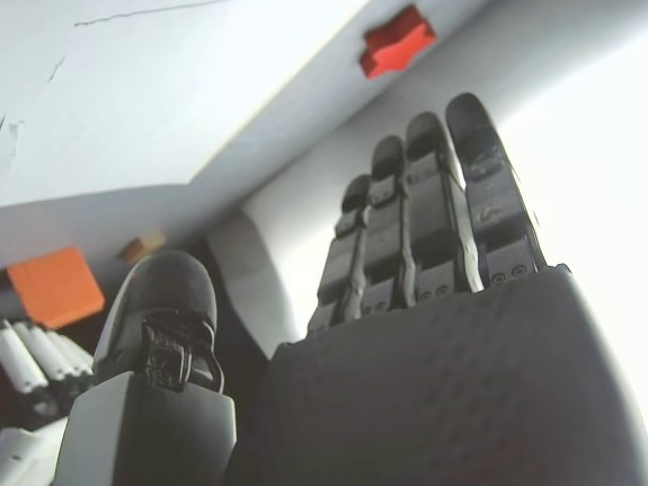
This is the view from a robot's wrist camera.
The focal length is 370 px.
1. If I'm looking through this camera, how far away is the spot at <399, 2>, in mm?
246 millimeters
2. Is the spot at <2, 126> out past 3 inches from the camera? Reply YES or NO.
YES
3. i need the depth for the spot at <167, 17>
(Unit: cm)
16 centimeters
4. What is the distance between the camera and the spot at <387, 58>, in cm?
28 centimeters
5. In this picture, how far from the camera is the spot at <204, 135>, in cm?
28 centimeters
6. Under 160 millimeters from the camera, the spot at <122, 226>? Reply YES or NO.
NO
